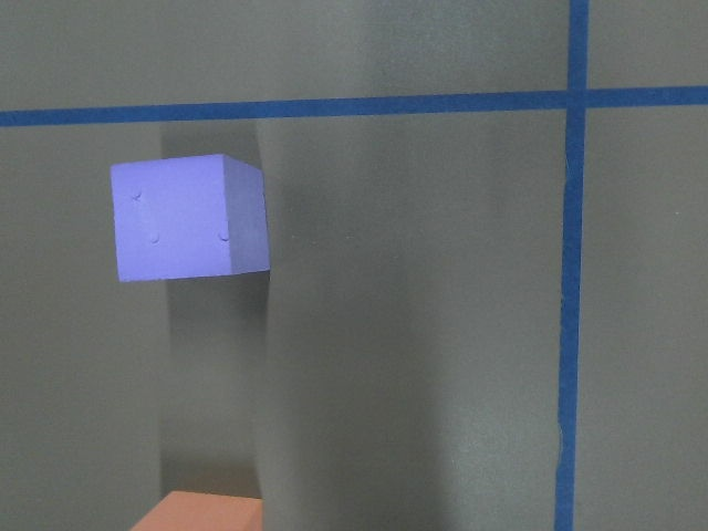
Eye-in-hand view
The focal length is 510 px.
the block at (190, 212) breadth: 8.1 centimeters
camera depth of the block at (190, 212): 25.5 centimeters
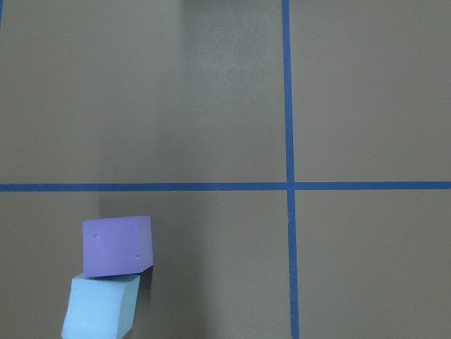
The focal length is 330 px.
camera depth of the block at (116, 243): 35.1 centimeters
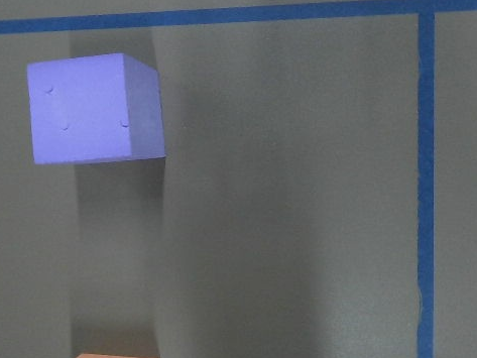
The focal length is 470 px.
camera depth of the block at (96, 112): 27.1 centimeters
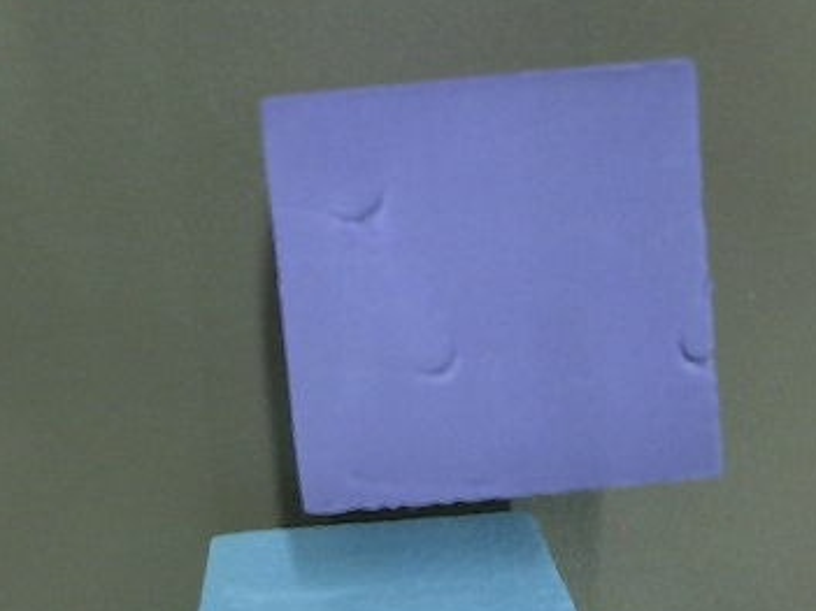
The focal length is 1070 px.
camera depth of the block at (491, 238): 15.2 centimeters
